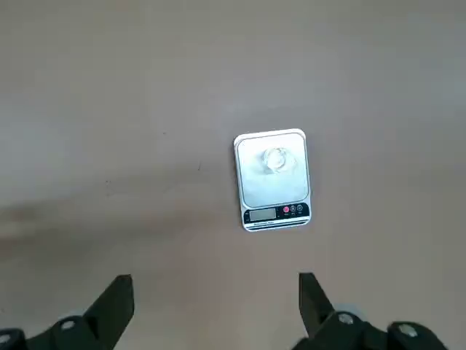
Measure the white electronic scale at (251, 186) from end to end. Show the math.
Physical size ≈ 20.6 cm
Edge pixels: (268, 131), (279, 228)
Size in pixels = √((279 − 268)² + (228 − 131)²) = 98 px
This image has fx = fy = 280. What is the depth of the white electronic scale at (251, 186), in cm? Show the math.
Depth = focal length × physical size ÷ size in pixels = 280 × 20.6 ÷ 98 = 58.9 cm
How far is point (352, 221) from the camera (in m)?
0.624
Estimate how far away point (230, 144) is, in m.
0.587
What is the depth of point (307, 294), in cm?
12.0
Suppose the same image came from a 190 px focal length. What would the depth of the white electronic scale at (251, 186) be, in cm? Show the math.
Depth = focal length × physical size ÷ size in pixels = 190 × 20.6 ÷ 98 = 39.9 cm
